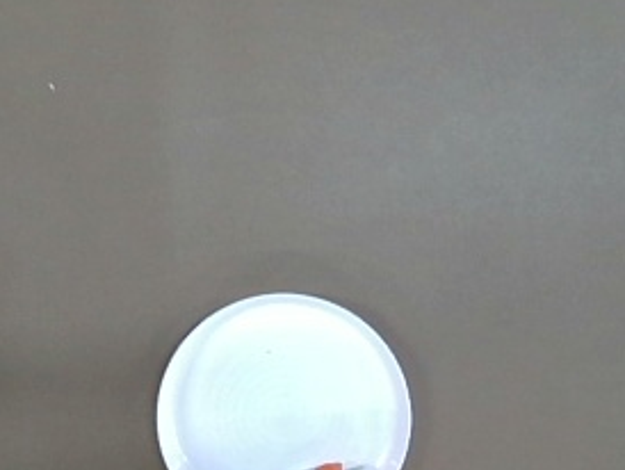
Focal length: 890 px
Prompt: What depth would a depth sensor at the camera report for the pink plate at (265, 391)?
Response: 64.2 cm

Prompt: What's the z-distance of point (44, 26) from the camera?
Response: 64.7 cm

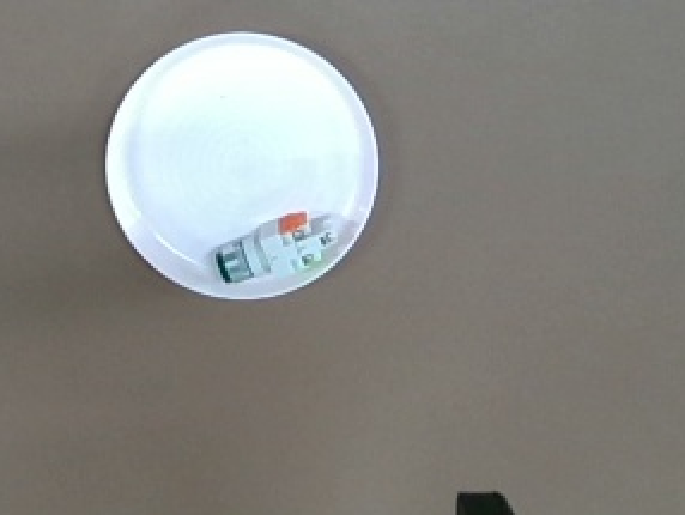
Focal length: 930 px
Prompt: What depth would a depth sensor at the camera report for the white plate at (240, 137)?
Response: 63.0 cm

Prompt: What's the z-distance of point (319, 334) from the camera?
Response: 67.9 cm

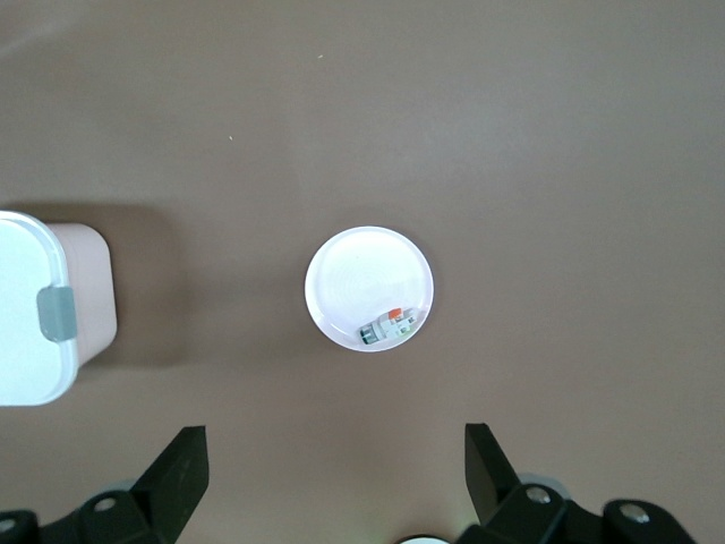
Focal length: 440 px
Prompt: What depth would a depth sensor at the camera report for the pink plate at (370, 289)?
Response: 64.5 cm

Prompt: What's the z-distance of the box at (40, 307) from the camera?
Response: 50.5 cm

